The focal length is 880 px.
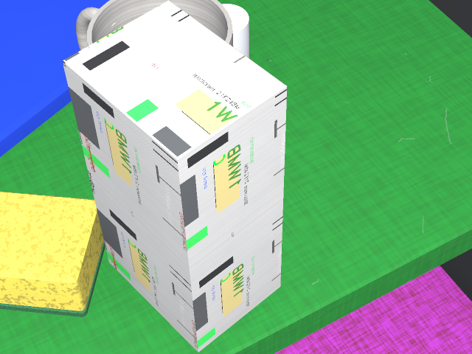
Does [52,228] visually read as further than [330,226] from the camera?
No

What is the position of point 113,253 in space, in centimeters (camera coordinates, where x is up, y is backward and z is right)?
(-4.7, -54.4, -7.6)

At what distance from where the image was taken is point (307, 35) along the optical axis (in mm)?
699

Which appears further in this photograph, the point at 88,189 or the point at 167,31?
the point at 88,189

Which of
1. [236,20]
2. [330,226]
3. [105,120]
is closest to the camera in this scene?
[105,120]

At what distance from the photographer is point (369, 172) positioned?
1.989 feet

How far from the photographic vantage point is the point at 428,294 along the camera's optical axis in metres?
1.243

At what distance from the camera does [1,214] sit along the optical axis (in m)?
0.538

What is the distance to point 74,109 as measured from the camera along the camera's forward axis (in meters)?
0.453

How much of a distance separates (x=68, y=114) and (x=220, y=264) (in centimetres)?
22.9

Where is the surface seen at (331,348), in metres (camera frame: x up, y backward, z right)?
(-0.233, -1.192, 0.130)

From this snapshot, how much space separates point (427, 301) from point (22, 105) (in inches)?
29.92

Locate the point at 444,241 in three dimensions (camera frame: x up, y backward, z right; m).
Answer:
(-0.042, -0.569, 0.135)

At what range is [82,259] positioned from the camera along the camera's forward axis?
1.699 ft

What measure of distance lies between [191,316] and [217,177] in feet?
0.354

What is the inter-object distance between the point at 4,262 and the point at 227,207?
6.07 inches

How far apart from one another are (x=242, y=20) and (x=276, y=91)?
0.252 metres

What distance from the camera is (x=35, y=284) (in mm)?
513

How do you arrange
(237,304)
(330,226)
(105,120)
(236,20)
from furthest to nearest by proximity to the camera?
(236,20) > (330,226) > (237,304) > (105,120)

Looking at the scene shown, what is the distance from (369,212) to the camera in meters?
0.585

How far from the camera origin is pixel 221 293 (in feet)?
1.623

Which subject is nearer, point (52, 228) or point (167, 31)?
point (167, 31)

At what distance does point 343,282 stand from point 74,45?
11.63 inches
